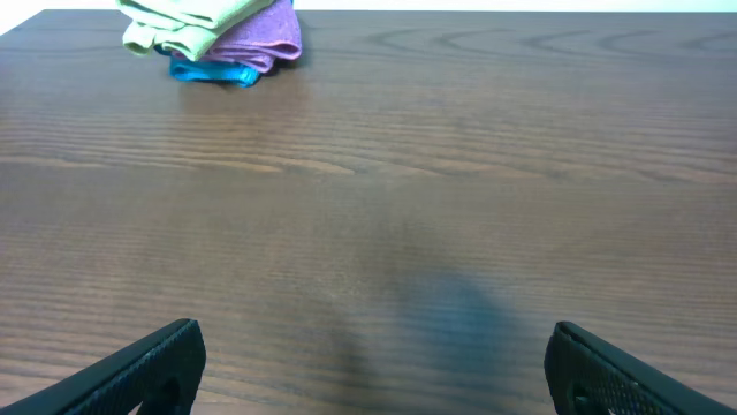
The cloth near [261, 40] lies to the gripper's left.
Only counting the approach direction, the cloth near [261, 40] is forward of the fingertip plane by 0.35 meters.
